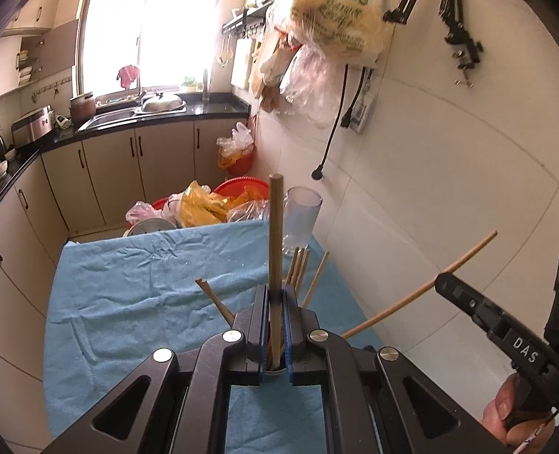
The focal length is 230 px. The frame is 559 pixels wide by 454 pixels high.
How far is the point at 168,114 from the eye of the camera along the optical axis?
1101 millimetres

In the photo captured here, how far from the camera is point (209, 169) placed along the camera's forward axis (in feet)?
4.643

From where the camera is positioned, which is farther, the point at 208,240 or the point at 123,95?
the point at 123,95

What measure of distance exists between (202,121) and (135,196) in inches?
26.37

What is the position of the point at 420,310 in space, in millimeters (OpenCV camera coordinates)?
(330, 192, 424)

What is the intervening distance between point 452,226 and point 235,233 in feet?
1.639

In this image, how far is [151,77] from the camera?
4.124 feet

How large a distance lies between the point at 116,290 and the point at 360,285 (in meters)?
0.635

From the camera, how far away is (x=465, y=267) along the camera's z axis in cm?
32.0

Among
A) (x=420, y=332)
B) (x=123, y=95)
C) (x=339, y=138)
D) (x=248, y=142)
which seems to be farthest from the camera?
(x=123, y=95)

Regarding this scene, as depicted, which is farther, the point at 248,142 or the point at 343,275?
the point at 248,142

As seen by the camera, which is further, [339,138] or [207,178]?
[207,178]

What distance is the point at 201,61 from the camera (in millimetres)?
1345

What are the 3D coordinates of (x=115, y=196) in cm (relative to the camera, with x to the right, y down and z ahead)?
(-109.3, -21.2, 121.5)

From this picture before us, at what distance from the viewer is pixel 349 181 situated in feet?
2.009

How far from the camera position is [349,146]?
0.581 metres

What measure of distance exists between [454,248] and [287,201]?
0.363 m

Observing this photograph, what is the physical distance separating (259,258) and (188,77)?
163.7 centimetres

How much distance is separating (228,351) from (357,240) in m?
0.598

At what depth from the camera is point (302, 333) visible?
0.079 metres

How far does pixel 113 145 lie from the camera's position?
39.71 inches

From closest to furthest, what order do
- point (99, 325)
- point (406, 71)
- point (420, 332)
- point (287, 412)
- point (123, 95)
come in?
1. point (287, 412)
2. point (99, 325)
3. point (406, 71)
4. point (420, 332)
5. point (123, 95)

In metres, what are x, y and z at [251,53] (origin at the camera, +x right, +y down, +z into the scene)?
(-0.161, -1.049, 1.058)
